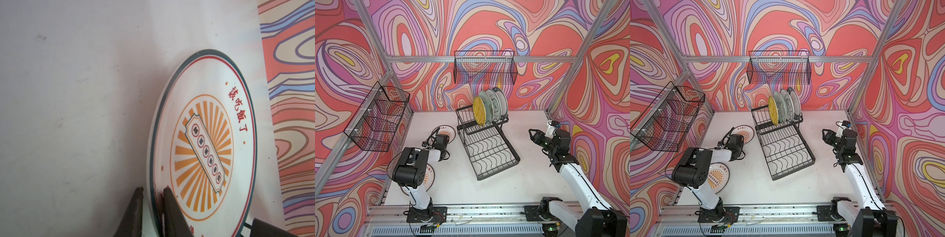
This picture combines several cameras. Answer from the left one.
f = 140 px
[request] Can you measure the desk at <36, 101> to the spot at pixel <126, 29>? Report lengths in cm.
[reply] around 6.6 centimeters
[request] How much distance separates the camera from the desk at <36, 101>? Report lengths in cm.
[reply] around 6.2 centimeters
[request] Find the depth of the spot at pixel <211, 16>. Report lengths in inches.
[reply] around 6.5 inches
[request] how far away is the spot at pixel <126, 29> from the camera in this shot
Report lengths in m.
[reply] around 0.092 meters
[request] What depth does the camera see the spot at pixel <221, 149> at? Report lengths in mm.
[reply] around 160 millimeters
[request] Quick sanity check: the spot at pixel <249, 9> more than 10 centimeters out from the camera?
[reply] yes
